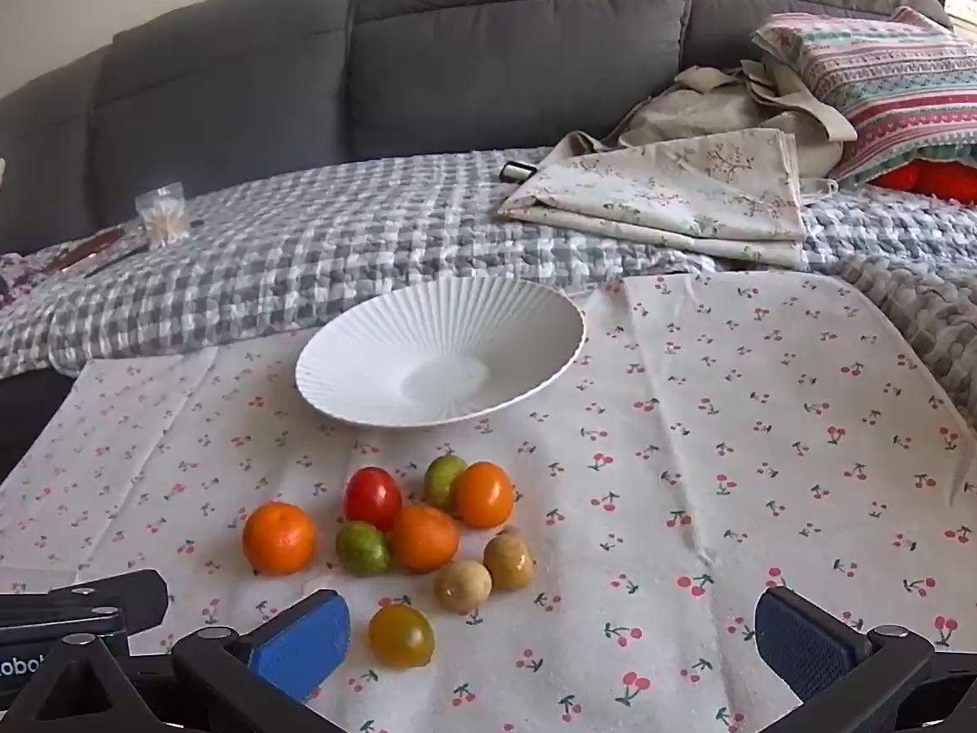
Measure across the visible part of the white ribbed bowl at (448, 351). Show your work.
Physical size ~ 21.2 cm
Edges: (295, 381), (583, 323)
Apparent size = sqrt((583 - 295)**2 + (381 - 323)**2) = 294 px
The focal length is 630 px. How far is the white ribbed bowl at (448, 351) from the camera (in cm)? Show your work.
Depth = focal length * physical size / apparent size = 630 * 21.2 / 294 = 45.4 cm
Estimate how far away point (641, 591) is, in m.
0.303
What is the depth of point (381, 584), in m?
0.321
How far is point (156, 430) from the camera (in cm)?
46.0
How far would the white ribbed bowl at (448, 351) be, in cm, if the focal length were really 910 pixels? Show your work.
Depth = focal length * physical size / apparent size = 910 * 21.2 / 294 = 65.6 cm
